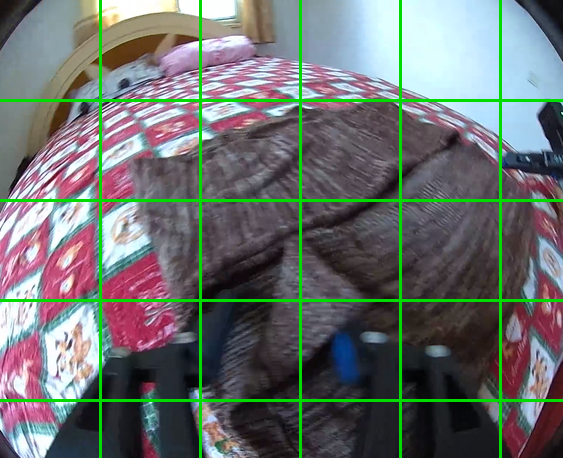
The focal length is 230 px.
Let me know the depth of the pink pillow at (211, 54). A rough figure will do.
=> That's 95 cm.
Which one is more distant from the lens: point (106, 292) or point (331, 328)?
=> Point (106, 292).
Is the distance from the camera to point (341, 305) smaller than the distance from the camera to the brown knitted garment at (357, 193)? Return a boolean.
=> true
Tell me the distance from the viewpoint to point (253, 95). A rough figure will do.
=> Roughly 42 cm.
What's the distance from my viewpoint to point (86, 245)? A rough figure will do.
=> Estimated at 16 cm.
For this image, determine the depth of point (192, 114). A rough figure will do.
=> Close to 35 cm.
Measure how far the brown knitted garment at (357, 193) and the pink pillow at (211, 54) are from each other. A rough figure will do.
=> Looks like 133 cm.
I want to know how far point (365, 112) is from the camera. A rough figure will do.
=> Around 30 cm.
